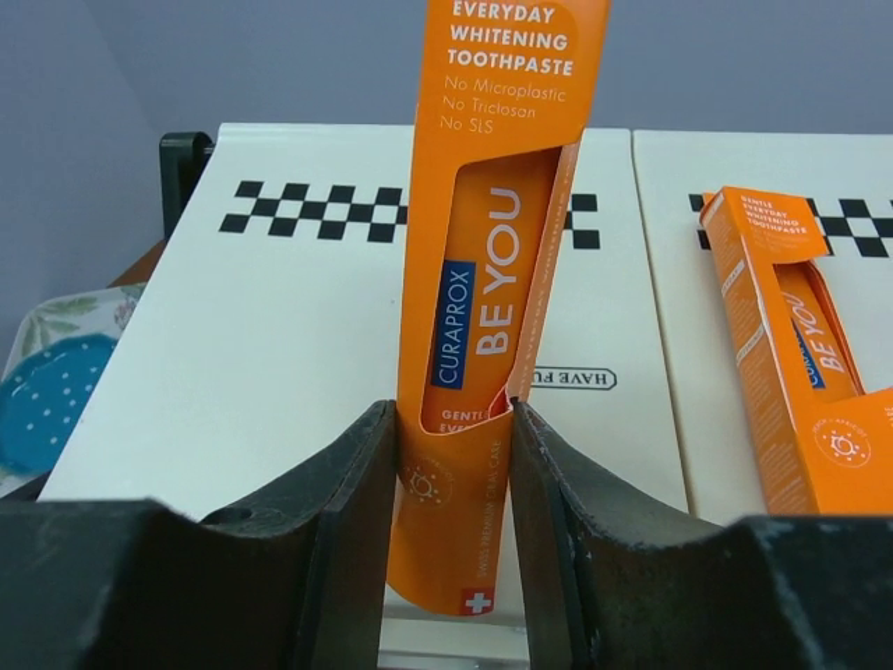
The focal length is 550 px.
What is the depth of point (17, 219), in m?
0.71
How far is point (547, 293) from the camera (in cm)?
12.5
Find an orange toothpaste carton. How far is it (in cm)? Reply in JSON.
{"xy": [509, 69], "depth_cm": 10.2}
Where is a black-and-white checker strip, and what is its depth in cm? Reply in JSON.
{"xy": [339, 205], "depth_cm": 27.4}
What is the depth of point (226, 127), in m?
0.30
